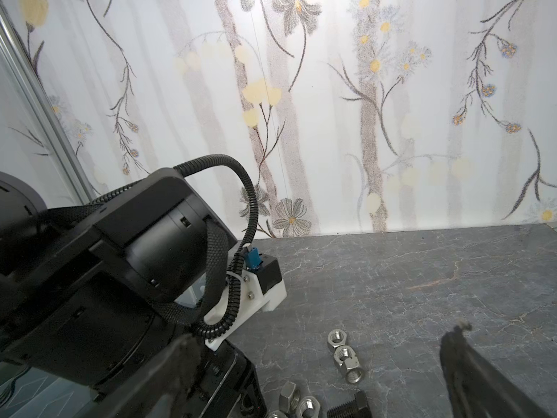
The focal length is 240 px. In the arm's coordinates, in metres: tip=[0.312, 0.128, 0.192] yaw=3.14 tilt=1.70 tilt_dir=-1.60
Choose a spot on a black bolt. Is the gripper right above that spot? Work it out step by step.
Black bolt: pixel (351, 413)
Spot straight below the gripper: below the image
Offset right in the image ≈ 0.003 m
Offset up in the image ≈ 0.086 m
Image right, in the arm's axes = (cos(yaw), sin(yaw)) = (cos(3.14), sin(3.14)) = (-1.000, 0.002)
Image up, in the arm's axes = (-sin(yaw), cos(yaw)) = (-0.002, -1.000)
Move = offset right · image right + offset up · image up = 0.003 · (-1.000, 0.002) + 0.086 · (-0.002, -1.000) = (-0.003, -0.086) m
New position = tip + move = (0.312, 0.128) + (-0.003, -0.086) = (0.309, 0.042) m
Length of the move = √((-0.003)² + (-0.086)²) = 0.086 m
Lined up (within 0.02 m)? 0.086 ≥ 0.02, so no
